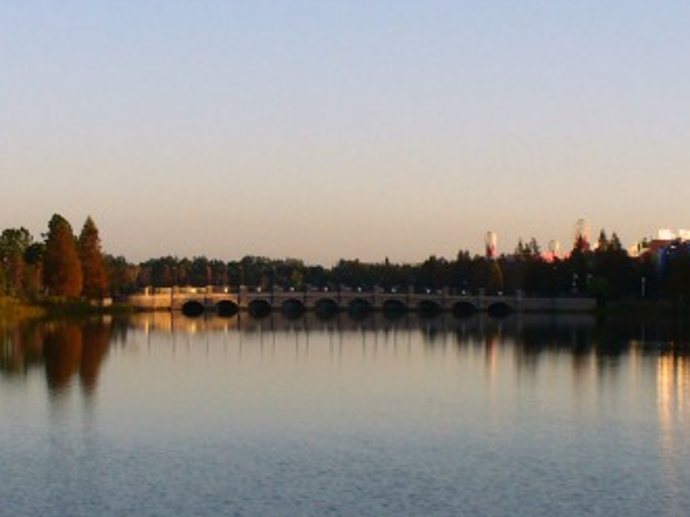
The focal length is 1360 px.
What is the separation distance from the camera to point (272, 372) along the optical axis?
57.1m

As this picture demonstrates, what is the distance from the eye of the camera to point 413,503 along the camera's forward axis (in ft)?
73.7

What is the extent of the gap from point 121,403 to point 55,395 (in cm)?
298

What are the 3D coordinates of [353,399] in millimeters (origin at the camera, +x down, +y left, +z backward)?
(4475, -256, -43218)

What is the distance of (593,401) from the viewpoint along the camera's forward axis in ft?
137

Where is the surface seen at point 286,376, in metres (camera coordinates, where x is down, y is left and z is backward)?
(4.71, 2.34, -54.28)

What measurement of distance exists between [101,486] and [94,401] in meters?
16.9

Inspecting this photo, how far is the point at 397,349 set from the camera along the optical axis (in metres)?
79.5

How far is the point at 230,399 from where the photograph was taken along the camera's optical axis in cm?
4252

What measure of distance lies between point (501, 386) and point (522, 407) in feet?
27.5

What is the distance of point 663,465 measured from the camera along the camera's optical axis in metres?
27.3

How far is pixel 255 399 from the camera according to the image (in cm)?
4272

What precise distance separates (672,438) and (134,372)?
1088 inches

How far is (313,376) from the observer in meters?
54.5

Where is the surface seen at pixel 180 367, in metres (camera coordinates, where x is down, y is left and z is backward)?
(4.73, 7.13, -58.48)

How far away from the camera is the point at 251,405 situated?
133ft

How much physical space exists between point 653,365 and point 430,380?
11.7 metres
